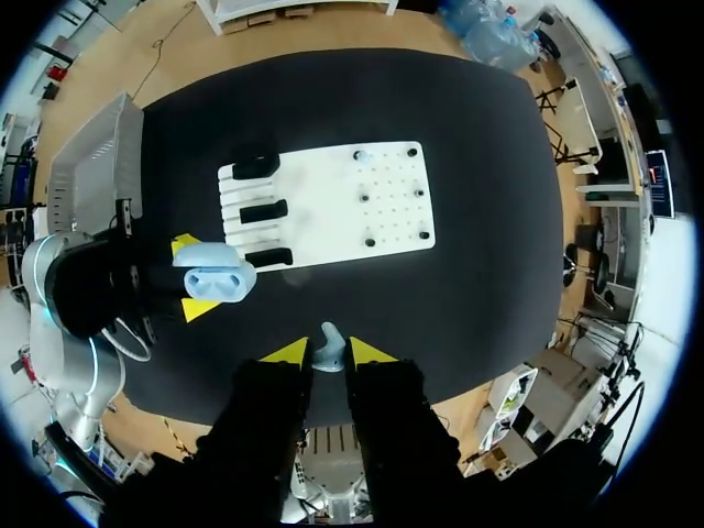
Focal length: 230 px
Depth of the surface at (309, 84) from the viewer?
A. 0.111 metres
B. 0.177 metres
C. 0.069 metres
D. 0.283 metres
D.

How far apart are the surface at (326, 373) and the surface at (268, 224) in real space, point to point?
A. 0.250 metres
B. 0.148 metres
A.

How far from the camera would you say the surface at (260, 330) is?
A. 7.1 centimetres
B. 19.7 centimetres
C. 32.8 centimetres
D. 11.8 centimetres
C.

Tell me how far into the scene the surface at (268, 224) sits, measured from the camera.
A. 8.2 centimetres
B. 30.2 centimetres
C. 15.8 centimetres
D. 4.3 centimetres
B.

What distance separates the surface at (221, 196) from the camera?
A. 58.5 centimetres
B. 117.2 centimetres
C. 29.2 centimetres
C.

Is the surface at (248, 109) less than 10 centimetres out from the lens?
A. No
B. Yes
A.

